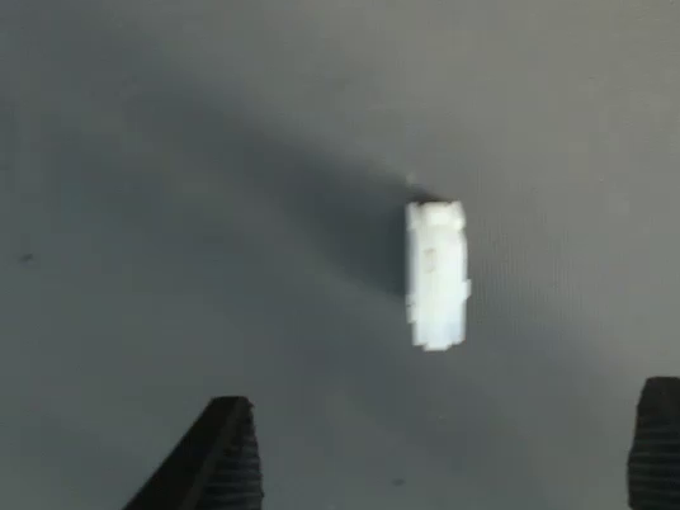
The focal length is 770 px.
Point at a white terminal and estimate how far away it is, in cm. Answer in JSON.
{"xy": [438, 284], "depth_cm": 16.1}
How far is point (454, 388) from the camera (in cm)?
19.1
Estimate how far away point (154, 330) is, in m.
0.183
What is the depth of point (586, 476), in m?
0.201
